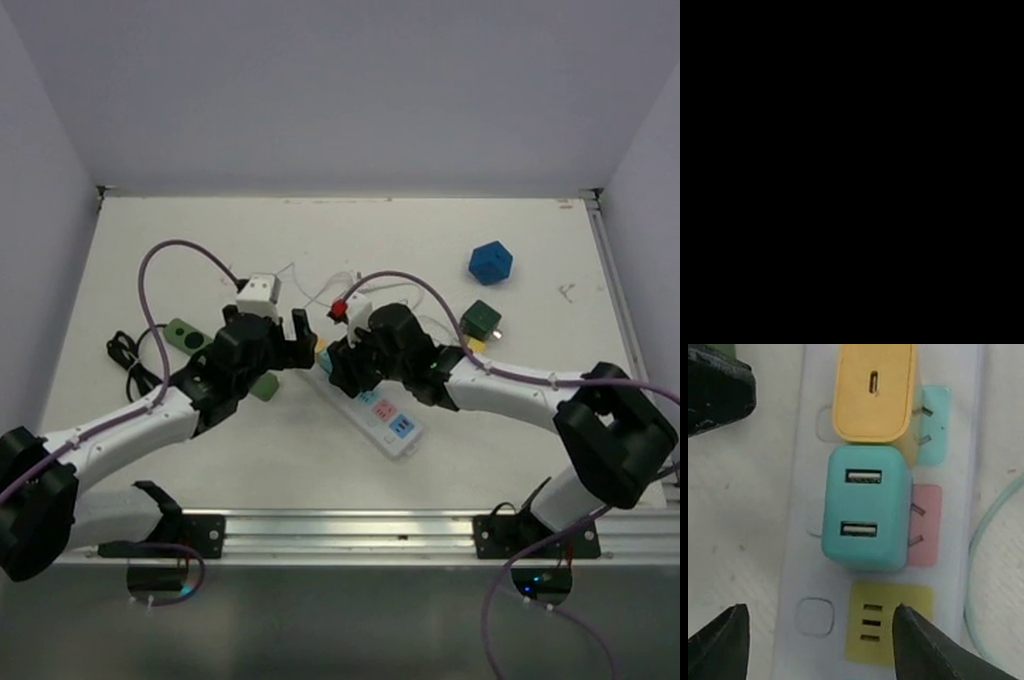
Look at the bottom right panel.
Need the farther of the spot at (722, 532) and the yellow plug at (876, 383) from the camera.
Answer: spot at (722, 532)
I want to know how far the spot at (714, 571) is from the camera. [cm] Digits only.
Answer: 25.5
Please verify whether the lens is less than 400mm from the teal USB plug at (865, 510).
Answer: yes
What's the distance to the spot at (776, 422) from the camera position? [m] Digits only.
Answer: 0.261
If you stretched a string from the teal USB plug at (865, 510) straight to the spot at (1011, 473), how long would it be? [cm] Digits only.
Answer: 9.6
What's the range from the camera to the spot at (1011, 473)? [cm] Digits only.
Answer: 23.6
